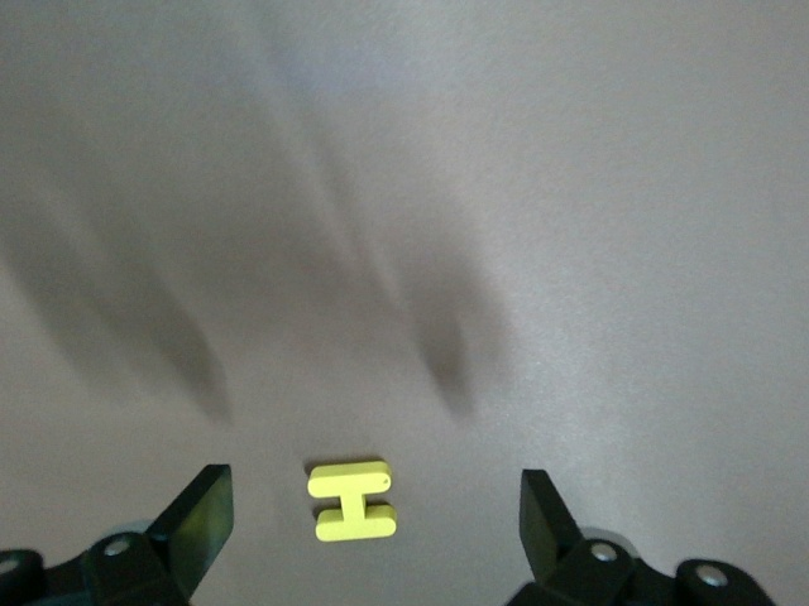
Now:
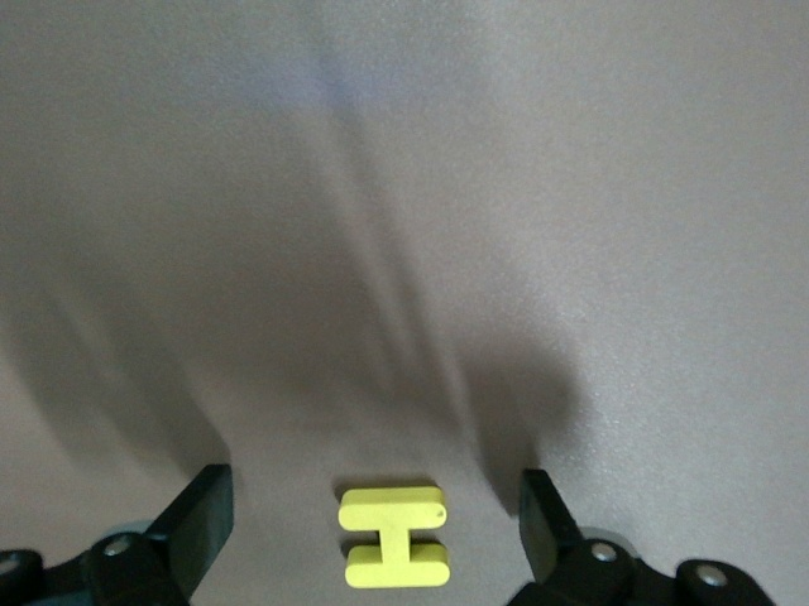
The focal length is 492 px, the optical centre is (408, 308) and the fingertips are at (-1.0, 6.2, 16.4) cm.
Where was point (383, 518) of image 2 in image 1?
[342, 487]
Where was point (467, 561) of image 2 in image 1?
[410, 516]
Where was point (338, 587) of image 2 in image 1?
[310, 542]
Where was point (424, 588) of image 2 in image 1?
[378, 539]
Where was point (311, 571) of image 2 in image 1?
[289, 531]
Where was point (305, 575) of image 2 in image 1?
[284, 534]
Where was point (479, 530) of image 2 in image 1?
[419, 492]
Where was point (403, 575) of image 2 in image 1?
[360, 529]
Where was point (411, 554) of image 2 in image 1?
[366, 513]
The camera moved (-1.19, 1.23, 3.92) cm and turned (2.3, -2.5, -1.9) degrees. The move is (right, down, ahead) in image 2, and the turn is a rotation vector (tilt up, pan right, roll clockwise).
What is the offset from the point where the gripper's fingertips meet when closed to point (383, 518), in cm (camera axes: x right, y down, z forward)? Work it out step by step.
Match in image 1: (342, 487)
Lens distortion: small
Without the rotation = (342, 487) rotated by (-2.3, 2.5, 1.9) degrees = (357, 507)
Shift in x = 357 - 383 = -26 px
Pixels from centre = 357 - 408 = -51 px
Depth = (focal length * move right - pixels from centre * move ahead) / shift = (492 * (-1.19) - (-51) * 3.92) / (-26) = (-585.48 - (-199.92)) / (-26) = -385.56 / (-26) = 14.8 cm
Right of the camera = (x - centre x) * depth / focal length = (383 - 408) * 14.8 / 492 = -0.8 cm
Down from the camera = (y - centre y) * depth / focal length = (518 - 308) * 14.8 / 492 = 6.3 cm
Offset = (right, down, depth) - fingertips = (-0.8, 6.3, 14.8) - (-1.0, 6.2, 16.4) = (0.2, 0.1, -1.6) cm
Is that point where the fingertips would close? yes
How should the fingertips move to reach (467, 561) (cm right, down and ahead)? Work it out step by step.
Match in image 1: (410, 516)
Lens distortion: small
Without the rotation = (410, 516) rotated by (-2.3, 2.5, 1.9) degrees = (424, 540)
Shift in x = 424 - 467 = -43 px
Pixels from centre = 424 - 408 = 16 px
Depth = (focal length * move right - pixels from centre * move ahead) / shift = (492 * (-1.19) - 16 * 3.92) / (-43) = (-585.48 - 62.72) / (-43) = -648.2 / (-43) = 15.1 cm
Right of the camera = (x - centre x) * depth / focal length = (467 - 408) * 15.1 / 492 = 1.8 cm
Down from the camera = (y - centre y) * depth / focal length = (561 - 308) * 15.1 / 492 = 7.8 cm
Offset = (right, down, depth) - fingertips = (1.8, 7.8, 15.1) - (-1.0, 6.2, 16.4) = (2.8, 1.6, -1.3) cm
Is that point where the fingertips would close? maybe
